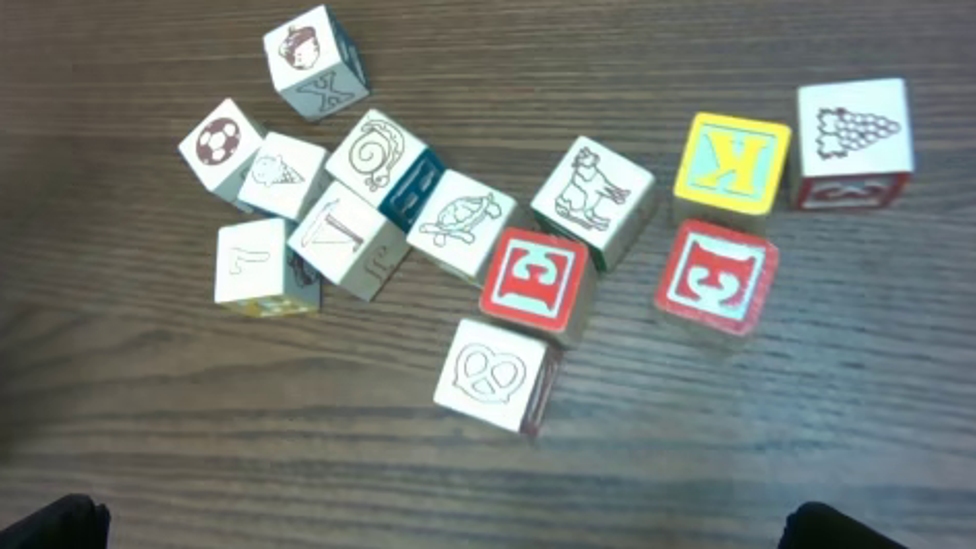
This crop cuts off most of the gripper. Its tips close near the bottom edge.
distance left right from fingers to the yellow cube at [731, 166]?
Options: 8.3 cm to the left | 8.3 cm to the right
8.3 cm to the right
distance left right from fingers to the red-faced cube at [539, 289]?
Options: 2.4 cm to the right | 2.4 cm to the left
2.4 cm to the right
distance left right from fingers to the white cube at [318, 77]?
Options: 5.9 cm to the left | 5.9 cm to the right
5.9 cm to the left
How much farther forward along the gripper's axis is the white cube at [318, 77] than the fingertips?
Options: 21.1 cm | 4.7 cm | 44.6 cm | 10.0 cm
21.1 cm
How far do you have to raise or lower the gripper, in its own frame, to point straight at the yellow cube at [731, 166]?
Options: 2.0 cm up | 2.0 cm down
2.0 cm up
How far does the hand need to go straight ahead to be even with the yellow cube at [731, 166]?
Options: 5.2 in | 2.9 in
5.2 in
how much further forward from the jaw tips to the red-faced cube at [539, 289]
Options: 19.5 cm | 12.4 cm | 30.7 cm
12.4 cm
